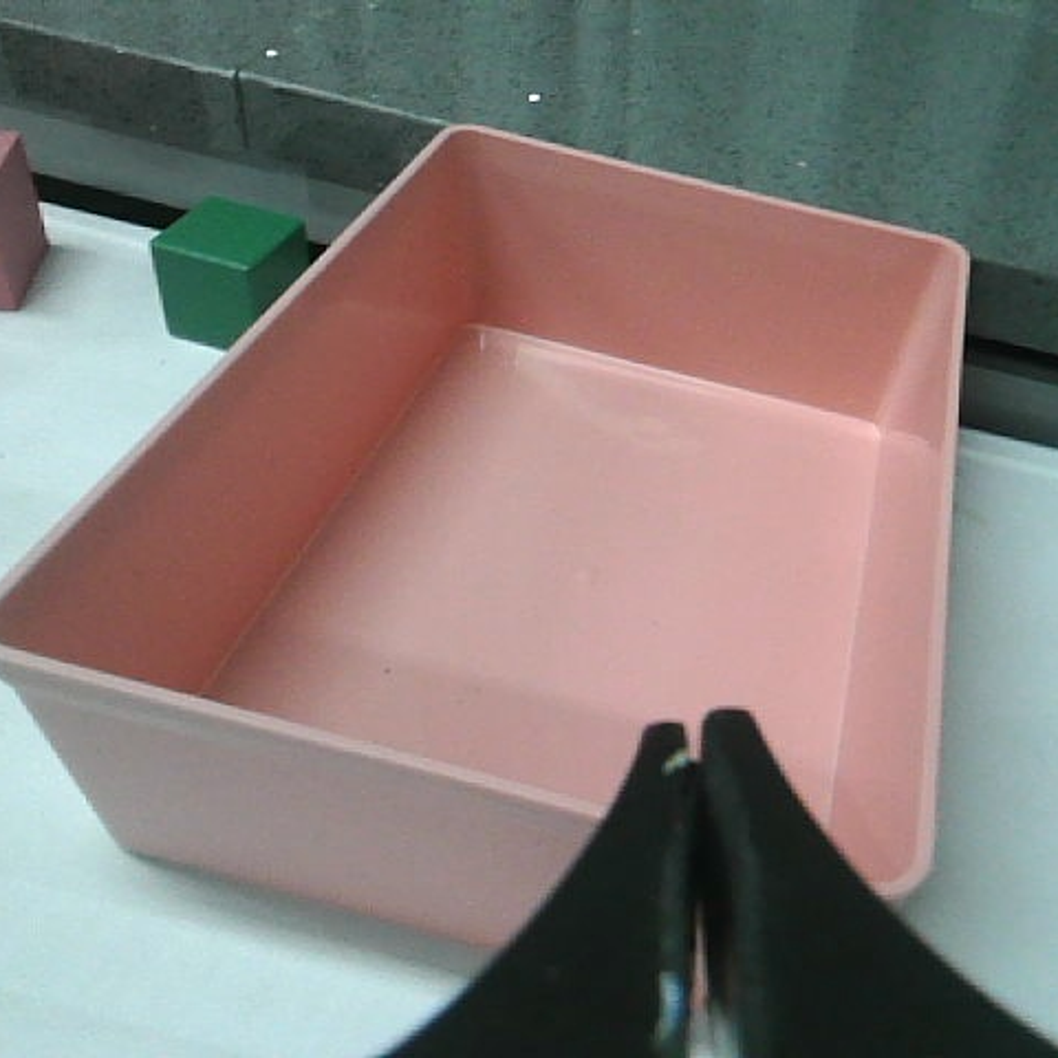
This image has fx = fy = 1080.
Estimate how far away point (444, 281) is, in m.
0.50
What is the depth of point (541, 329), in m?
0.55
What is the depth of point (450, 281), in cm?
51.3
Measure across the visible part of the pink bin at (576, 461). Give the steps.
Real span: about 23.8 cm
Edges: (132, 452), (940, 646)
Apparent span = sqrt((940 - 132)^2 + (646 - 452)^2) = 831 px
